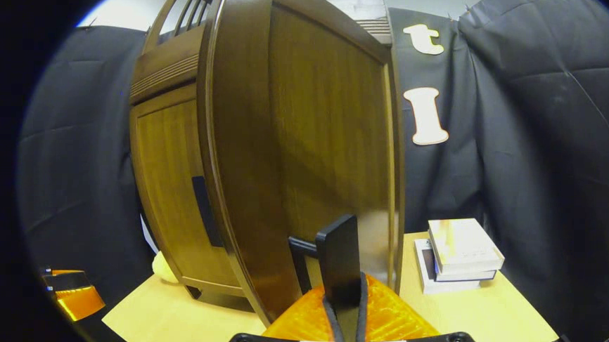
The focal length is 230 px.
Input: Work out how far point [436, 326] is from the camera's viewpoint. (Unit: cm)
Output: 31.0
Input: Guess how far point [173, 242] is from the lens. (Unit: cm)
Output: 45.2
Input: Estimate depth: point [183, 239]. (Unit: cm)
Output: 43.8
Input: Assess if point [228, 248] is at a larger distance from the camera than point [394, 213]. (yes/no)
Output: no
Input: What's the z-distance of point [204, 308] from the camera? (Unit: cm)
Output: 47.0
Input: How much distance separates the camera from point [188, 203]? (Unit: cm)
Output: 40.8
